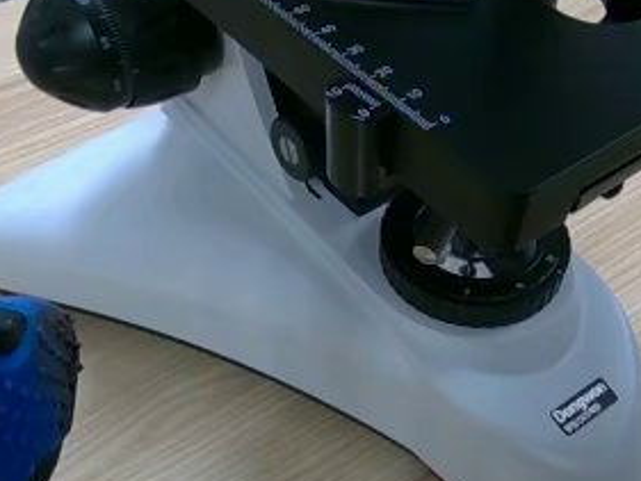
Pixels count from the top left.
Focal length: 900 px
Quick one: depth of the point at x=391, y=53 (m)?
0.213 m
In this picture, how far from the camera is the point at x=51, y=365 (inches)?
4.2 in
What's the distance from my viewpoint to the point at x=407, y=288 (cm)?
30.7 cm
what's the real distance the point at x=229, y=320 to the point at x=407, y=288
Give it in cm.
8.0 cm
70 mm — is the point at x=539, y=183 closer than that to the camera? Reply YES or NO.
NO
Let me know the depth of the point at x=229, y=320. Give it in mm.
351 mm
